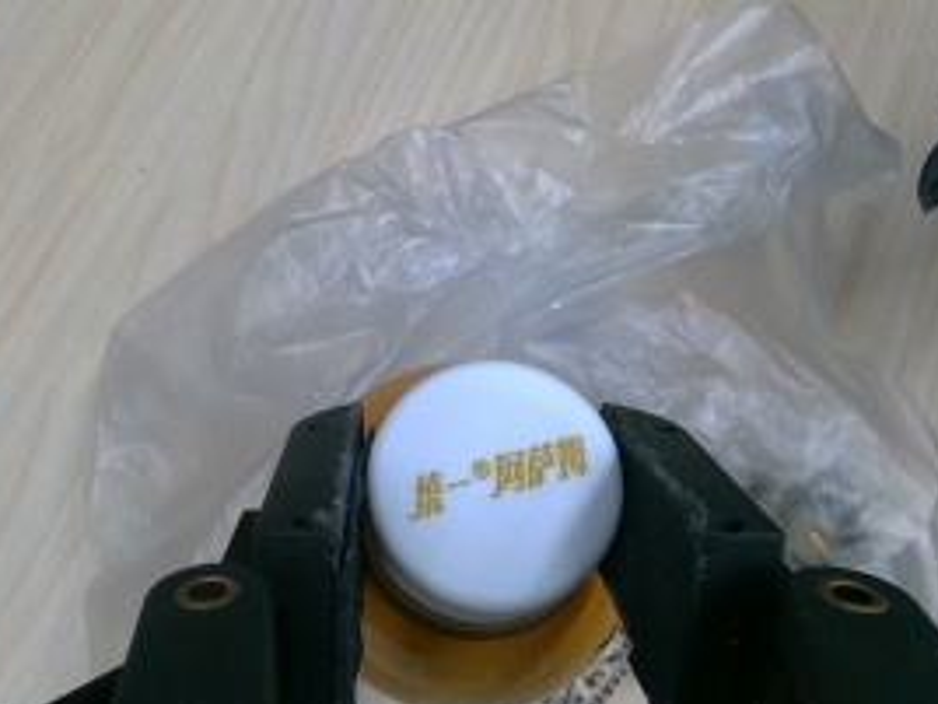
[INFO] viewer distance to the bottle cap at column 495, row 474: 4 in.
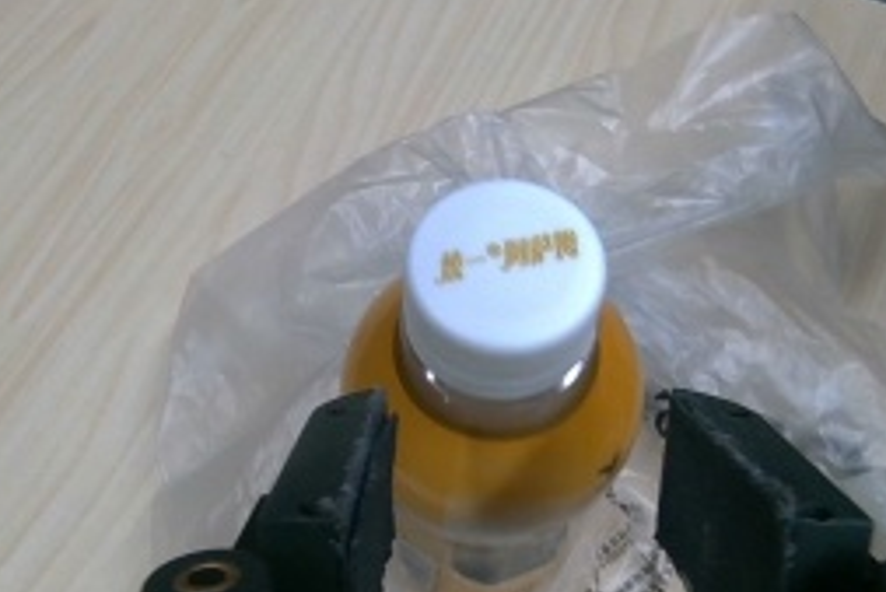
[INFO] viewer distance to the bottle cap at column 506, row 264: 4 in.
